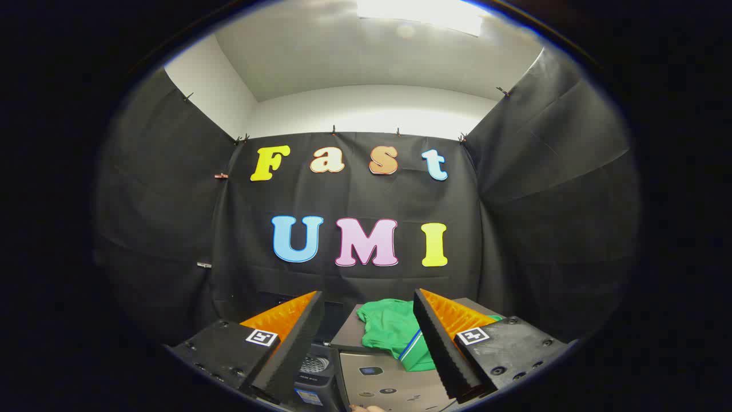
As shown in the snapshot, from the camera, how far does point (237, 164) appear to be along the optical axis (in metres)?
1.134

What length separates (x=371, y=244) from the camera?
103.5 cm

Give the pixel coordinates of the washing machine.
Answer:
(389,384)

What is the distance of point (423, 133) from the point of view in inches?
58.76

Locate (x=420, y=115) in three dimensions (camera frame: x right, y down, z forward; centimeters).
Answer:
(49.3, -113.0, 159.8)

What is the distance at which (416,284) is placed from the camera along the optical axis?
3.179ft

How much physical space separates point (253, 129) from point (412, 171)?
5.943 ft

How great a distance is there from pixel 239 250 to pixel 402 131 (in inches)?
64.40

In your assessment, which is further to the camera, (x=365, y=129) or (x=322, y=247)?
(x=365, y=129)

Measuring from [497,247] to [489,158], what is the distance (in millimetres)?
664

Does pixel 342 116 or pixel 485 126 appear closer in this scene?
pixel 485 126

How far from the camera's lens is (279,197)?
1.081m

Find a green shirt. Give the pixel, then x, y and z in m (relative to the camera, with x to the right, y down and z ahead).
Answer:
(392, 332), at (0.047, 0.306, 0.341)

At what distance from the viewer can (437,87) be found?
5.917ft

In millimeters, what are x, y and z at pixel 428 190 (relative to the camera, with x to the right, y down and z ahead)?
(374, -173, 1182)

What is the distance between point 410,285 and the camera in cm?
96.8

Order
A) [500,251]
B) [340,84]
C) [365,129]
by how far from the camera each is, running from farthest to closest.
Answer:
[340,84]
[365,129]
[500,251]

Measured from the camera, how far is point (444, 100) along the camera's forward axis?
1.736m

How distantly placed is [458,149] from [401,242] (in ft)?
3.242
